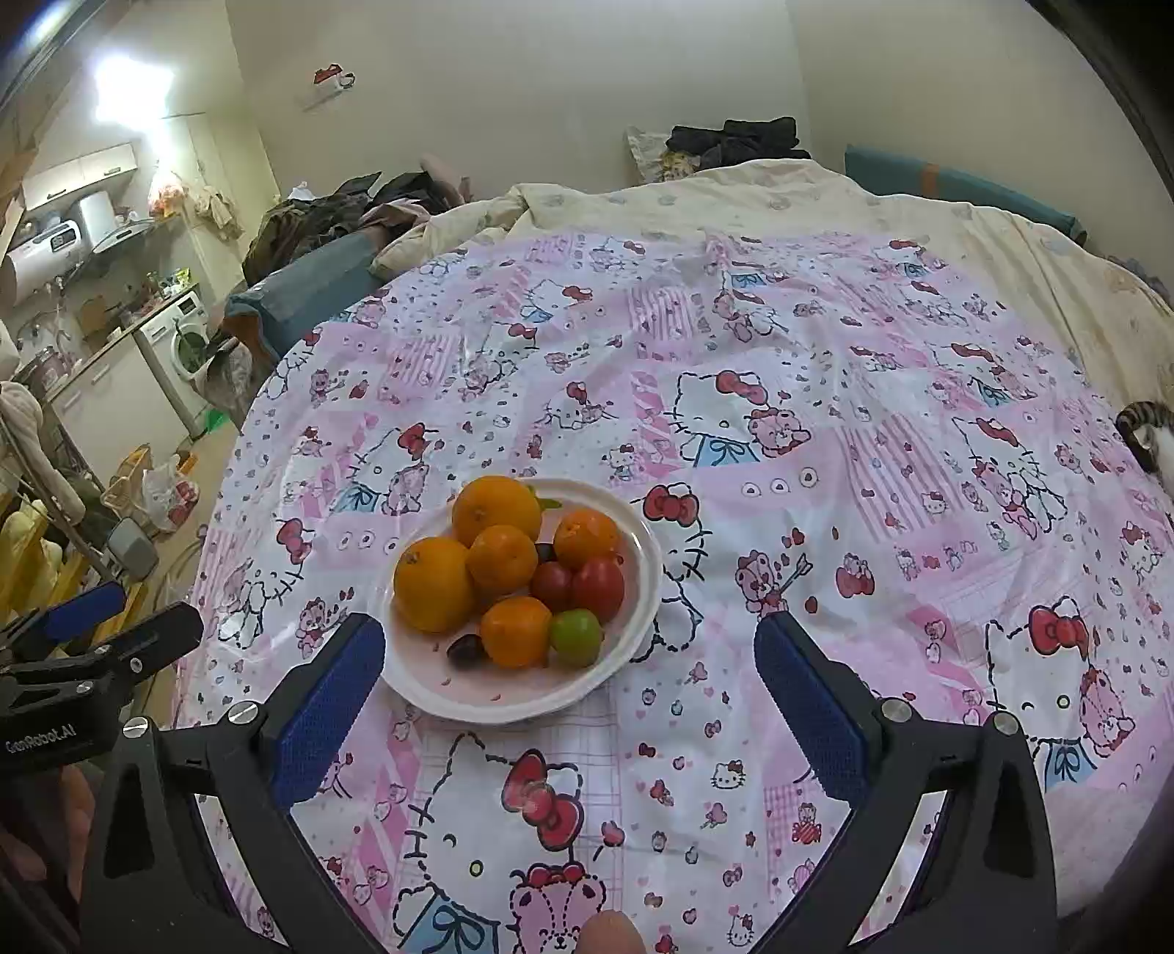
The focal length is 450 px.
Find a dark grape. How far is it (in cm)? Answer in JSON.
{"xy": [463, 651], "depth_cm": 26.8}
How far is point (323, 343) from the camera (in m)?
0.53
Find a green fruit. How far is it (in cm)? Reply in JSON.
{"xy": [577, 637], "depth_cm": 23.9}
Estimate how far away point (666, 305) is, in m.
0.52
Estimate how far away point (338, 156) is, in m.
1.14
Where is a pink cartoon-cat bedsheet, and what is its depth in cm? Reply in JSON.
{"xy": [844, 456], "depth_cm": 29.3}
